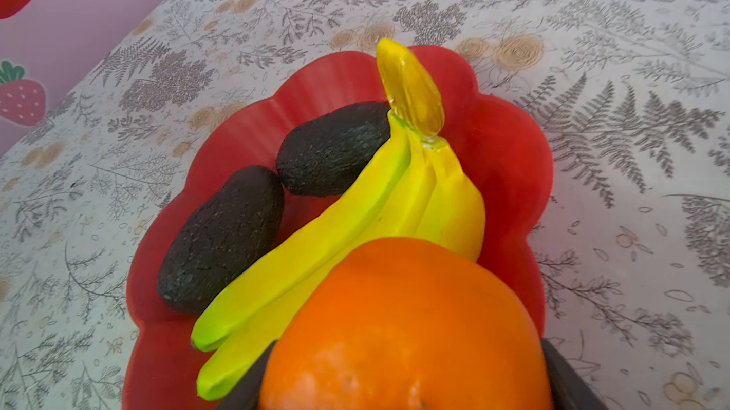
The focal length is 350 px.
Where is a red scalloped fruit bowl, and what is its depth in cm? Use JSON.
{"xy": [497, 141], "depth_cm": 19.6}
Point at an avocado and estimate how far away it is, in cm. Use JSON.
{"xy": [227, 235], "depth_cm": 20.4}
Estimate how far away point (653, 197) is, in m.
0.194
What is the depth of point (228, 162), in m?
0.254
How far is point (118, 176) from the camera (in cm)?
36.6
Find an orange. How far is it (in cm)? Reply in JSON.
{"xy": [405, 389], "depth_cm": 6.4}
